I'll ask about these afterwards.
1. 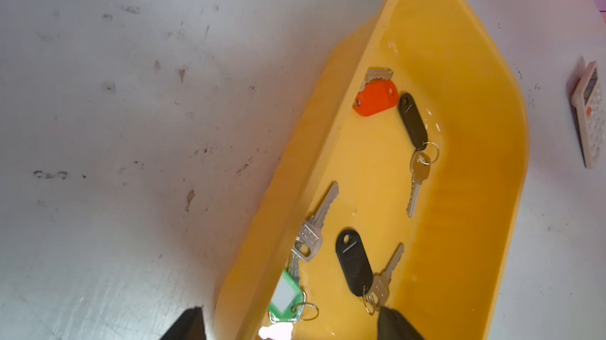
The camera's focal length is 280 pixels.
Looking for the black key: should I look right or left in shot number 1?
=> Right.
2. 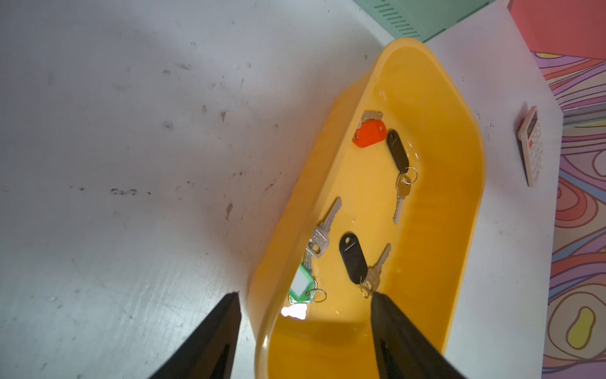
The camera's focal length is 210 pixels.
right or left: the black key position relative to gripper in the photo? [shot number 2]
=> Right.
